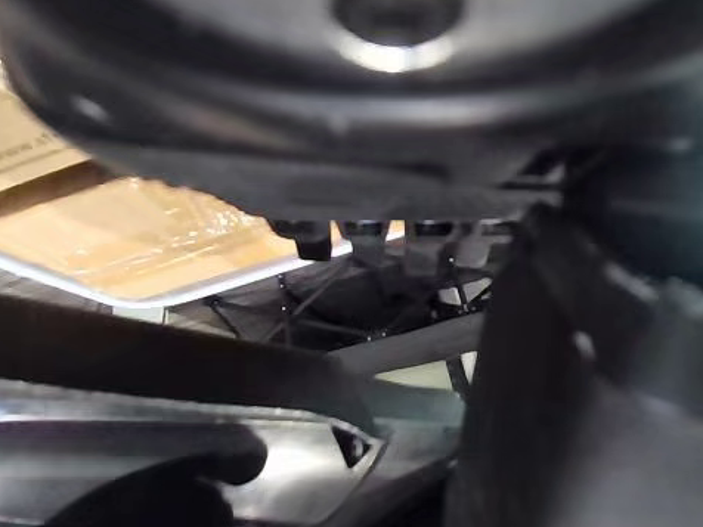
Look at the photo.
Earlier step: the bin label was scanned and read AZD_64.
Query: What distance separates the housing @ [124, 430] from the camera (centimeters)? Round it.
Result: 7 centimetres or so.
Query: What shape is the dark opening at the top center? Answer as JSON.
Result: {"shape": "round"}
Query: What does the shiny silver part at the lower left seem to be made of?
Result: Metal
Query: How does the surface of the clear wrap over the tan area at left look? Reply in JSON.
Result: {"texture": "shiny and wrinkled"}
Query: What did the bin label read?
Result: The bin label read AZD_64.
